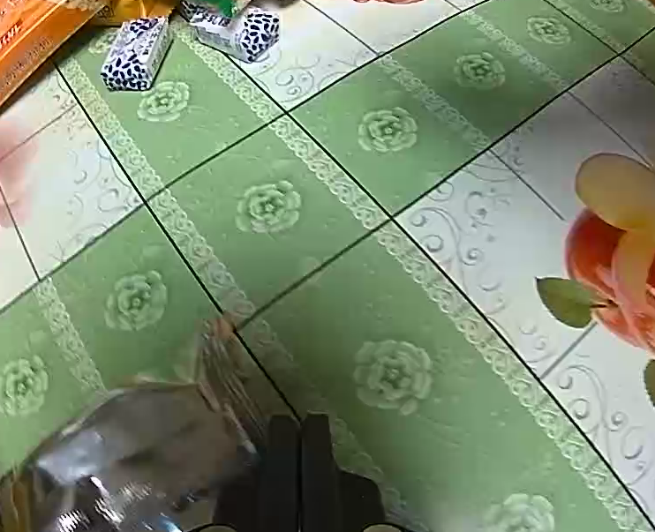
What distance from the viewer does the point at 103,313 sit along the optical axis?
0.16 meters

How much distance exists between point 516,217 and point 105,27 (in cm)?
20.2

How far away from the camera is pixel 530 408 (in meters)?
0.14

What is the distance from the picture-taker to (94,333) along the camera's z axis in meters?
0.16

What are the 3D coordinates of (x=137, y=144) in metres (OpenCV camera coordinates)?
(-0.071, -0.046, 0.193)

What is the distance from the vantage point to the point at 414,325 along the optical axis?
0.16m

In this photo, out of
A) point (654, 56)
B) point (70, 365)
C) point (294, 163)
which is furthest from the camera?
point (654, 56)

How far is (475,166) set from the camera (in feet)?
0.59

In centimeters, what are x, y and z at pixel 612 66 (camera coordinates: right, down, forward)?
(12.5, -8.7, 20.3)

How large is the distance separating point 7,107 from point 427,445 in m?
0.22

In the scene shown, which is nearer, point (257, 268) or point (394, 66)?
point (257, 268)

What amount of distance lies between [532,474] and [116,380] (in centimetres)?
12.5

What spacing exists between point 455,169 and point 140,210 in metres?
0.11

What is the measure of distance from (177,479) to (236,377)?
3.9cm

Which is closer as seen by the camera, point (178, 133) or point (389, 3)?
point (178, 133)

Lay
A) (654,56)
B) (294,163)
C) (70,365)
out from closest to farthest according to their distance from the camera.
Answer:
1. (70,365)
2. (294,163)
3. (654,56)

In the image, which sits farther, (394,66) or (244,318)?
(394,66)

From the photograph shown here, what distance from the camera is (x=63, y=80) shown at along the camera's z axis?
8.45 inches

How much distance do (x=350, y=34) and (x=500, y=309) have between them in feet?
0.42

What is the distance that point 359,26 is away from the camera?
215 mm

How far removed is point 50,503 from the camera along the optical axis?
0.369 ft

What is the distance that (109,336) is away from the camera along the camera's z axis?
161mm

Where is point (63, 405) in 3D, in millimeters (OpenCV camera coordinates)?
(-81, 43, 151)
